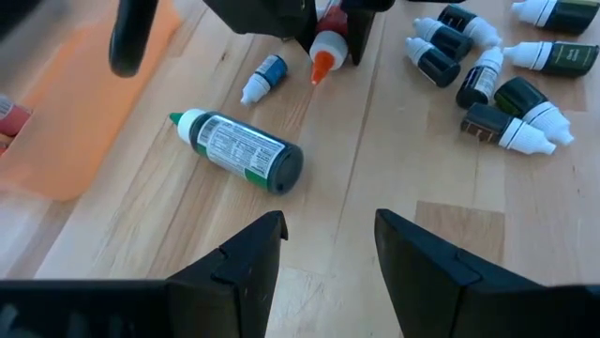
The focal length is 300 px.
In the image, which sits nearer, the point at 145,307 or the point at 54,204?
the point at 145,307

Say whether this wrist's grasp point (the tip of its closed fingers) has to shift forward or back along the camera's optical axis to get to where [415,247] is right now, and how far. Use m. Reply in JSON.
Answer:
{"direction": "back", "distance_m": 0.036}

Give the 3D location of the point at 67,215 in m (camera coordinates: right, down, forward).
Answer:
(-0.192, 0.036, 0.246)

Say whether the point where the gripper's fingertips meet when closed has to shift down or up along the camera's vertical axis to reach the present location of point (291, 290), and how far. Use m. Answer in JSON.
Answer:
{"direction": "down", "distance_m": 0.050}

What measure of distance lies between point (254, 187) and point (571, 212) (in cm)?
18.6

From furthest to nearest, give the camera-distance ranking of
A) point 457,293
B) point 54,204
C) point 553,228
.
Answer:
point 54,204
point 553,228
point 457,293

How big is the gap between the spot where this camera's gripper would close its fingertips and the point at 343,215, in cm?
8.2

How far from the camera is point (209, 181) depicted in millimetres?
228

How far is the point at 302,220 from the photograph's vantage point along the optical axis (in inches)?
7.67

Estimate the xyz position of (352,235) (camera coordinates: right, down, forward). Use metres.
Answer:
(0.030, 0.038, 0.183)

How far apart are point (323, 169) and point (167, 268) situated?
125 mm

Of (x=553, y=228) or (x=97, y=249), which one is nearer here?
(x=553, y=228)

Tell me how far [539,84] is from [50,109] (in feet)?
1.108

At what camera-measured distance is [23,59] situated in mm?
383

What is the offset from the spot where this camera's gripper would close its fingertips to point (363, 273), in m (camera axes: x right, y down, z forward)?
(0.025, 0.038, 0.062)

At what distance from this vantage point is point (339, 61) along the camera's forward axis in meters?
0.229

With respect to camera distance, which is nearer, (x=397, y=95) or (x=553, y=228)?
(x=553, y=228)

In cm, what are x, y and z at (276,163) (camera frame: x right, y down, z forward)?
(-1.5, -0.5, 18.2)

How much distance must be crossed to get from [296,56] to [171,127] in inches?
4.98

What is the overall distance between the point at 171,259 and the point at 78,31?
0.363 m

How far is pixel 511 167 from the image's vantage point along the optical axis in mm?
178

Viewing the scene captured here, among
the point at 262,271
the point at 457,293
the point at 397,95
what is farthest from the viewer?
the point at 397,95

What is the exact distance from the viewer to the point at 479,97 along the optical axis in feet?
0.618

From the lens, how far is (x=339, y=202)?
195 millimetres

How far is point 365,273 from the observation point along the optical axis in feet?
0.560

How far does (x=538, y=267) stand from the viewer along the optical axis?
0.152 m
